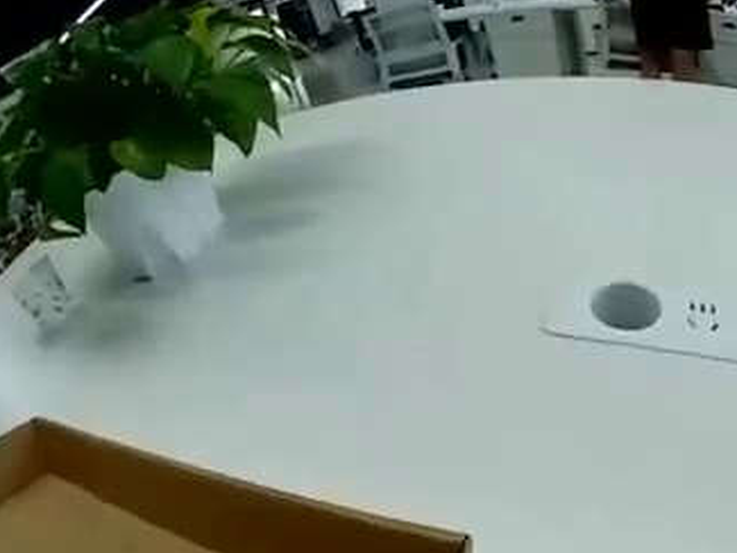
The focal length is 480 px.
In this image, the depth of pixel [651, 243] is roughly twenty-eight centimetres.
Pixel [85, 309] appears at a camera distance of fifty-three centimetres.
Straight-line distance, pixel [73, 390] to pixel [280, 3]: five hundred ninety centimetres.
